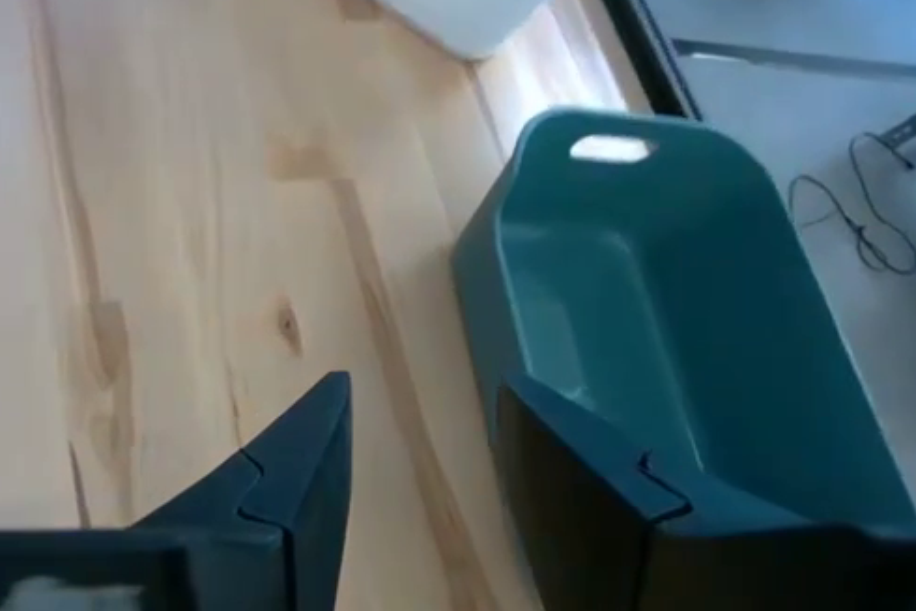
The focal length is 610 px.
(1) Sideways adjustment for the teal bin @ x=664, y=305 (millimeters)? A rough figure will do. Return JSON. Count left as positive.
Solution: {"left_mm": -138}
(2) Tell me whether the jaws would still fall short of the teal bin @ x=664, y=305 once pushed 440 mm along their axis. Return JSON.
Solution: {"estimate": false}
